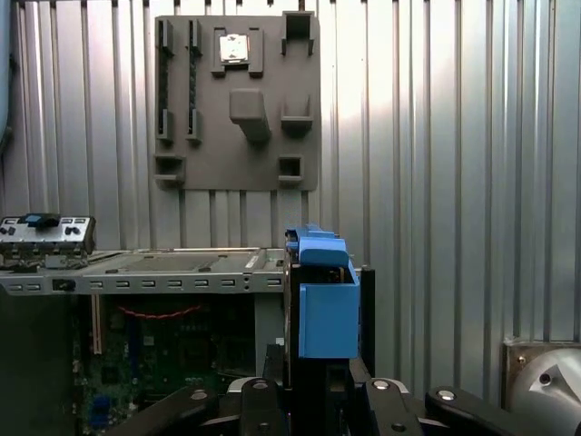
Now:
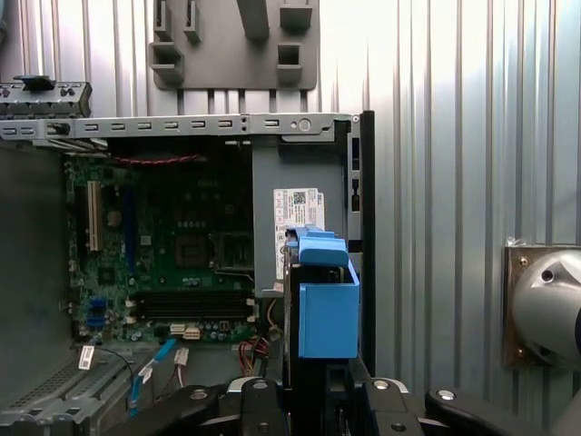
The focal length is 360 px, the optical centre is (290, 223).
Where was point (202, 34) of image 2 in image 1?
[204, 136]
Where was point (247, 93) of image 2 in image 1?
[248, 193]
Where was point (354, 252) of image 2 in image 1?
hidden
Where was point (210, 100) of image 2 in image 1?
[211, 200]
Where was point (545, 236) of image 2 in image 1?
[543, 332]
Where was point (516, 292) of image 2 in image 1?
[514, 391]
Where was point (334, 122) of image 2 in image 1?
hidden
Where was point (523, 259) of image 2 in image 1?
[521, 357]
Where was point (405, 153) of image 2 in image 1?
[405, 252]
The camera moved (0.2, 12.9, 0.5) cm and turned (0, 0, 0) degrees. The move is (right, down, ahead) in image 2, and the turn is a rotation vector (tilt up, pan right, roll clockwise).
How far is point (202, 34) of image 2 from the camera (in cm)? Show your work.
Same point in image 1: (204, 136)
Lens distortion: small
Corrected for the turn = (204, 136) rotated by (0, 0, 0) degrees = (204, 136)
Shift in y = 136 - 34 = 102 px
Pixels from centre = 136 - 223 = -87 px
Depth = (focal length · move down - pixels from centre · move ahead) / shift = (360 · 12.9 - (-87) · 0.5) / 102 = (4644 - (-43.5)) / 102 = 4687.5 / 102 = 46.0 cm
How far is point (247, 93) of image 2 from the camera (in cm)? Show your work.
Same point in image 1: (248, 193)
Lens distortion: small
Corrected for the turn = (248, 193) rotated by (0, 0, 0) degrees = (248, 193)
Shift in y = 193 - 93 = 100 px
Pixels from centre = 193 - 223 = -30 px
Depth = (focal length · move down - pixels from centre · move ahead) / shift = (360 · 12.9 - (-30) · 0.5) / 100 = (4644 - (-15)) / 100 = 4659 / 100 = 46.6 cm
